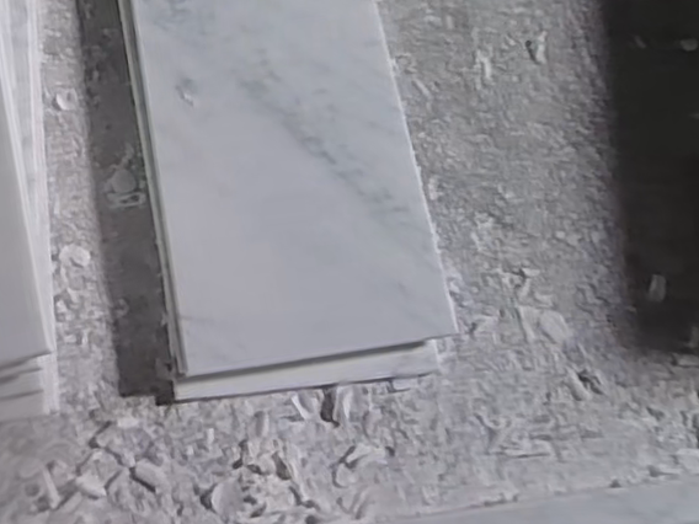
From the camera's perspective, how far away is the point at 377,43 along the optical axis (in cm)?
48.7

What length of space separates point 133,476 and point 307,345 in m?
0.120

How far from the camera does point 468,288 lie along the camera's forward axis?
49.7cm

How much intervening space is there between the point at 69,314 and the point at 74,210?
0.063 metres

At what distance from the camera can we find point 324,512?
441 millimetres

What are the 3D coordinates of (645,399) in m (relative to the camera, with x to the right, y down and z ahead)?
(0.165, 0.079, 0.502)

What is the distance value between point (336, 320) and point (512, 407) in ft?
0.375

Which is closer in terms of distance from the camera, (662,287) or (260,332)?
(260,332)

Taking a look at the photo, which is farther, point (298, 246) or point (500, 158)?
point (500, 158)

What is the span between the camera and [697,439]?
0.501 metres

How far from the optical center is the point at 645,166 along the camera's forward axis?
0.548 meters

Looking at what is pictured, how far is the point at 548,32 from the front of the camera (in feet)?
1.835

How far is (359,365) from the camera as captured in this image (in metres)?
0.459

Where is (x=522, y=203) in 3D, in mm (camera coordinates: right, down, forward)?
(103, -37, 521)

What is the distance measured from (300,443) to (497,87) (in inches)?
10.41

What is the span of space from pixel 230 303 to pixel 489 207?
17.5 cm

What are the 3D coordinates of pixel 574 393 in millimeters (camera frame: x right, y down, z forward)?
(124, 75, 494)

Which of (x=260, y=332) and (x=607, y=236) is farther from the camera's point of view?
(x=607, y=236)

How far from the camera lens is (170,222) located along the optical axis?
446 mm

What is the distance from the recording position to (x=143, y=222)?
452mm

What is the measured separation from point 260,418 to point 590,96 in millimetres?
304
